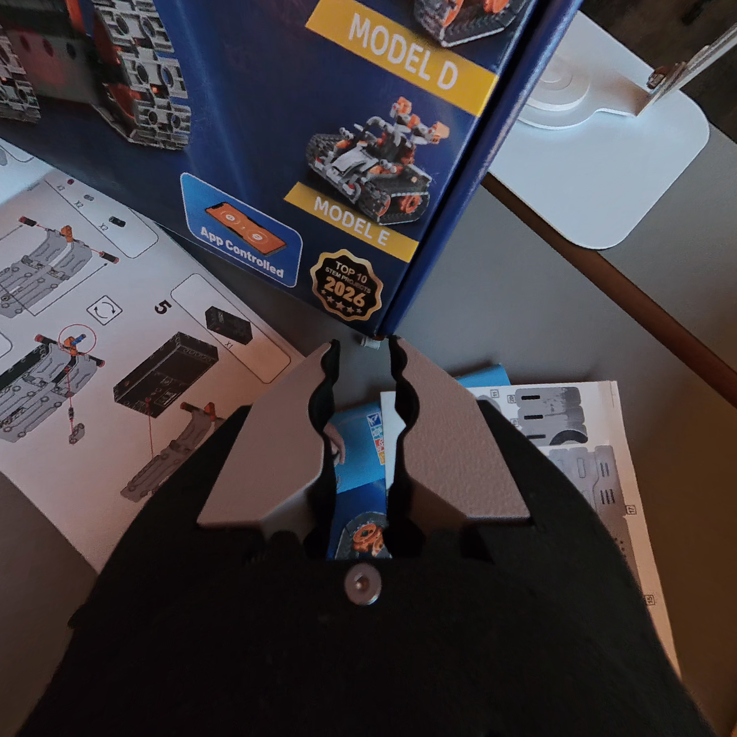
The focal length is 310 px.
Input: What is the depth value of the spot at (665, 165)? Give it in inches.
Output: 8.2in
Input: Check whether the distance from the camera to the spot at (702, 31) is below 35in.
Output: no
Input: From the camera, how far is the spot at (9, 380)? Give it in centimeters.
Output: 14.1cm
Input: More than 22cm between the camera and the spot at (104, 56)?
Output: no
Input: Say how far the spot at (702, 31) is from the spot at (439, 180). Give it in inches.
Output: 94.9in
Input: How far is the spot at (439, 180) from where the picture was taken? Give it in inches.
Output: 3.0in
